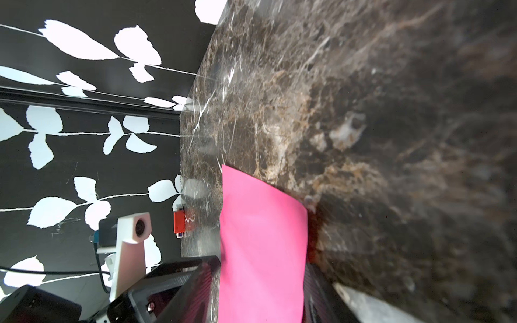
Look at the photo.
Is the robot's tool lined up with the pink sheet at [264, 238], allowing 4 cm of error?

yes

What is the forward (approach-axis) distance from the jaw tips to the pink sheet (cm)? Reply in plain English.

3.7 cm from the fingertips.

